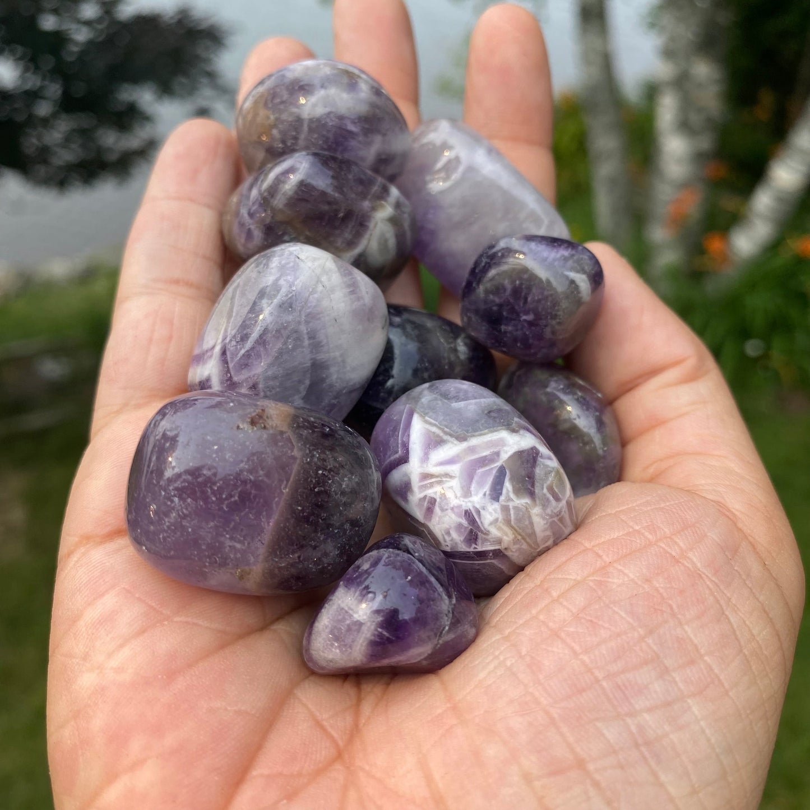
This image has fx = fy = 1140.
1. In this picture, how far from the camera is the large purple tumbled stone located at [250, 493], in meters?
Approximately 0.145m
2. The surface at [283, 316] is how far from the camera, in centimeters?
Approximately 15.9cm
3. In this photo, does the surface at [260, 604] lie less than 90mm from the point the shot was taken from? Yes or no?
No
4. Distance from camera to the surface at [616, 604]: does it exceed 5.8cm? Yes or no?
Yes
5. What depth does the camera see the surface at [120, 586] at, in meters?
Approximately 0.149m
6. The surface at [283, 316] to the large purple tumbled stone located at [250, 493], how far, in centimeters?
Approximately 2.8cm
